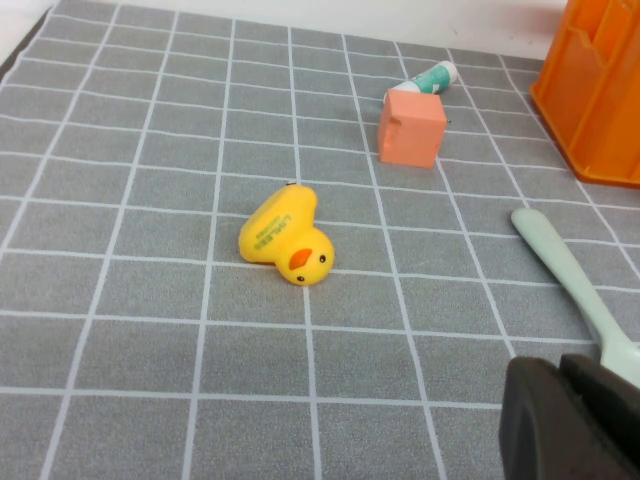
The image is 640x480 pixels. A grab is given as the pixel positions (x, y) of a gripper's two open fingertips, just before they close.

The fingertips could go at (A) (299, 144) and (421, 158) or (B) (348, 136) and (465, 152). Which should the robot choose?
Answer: B

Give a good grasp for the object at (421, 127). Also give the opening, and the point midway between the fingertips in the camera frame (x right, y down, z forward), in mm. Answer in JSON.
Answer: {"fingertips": [[363, 134], [445, 145]], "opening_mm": 58, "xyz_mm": [62, -75, 418]}

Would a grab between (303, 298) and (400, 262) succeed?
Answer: No

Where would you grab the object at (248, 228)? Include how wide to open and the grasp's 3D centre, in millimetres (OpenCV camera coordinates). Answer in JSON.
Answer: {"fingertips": [[218, 245], [351, 265]], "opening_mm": 69, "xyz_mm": [-15, 4, 308]}

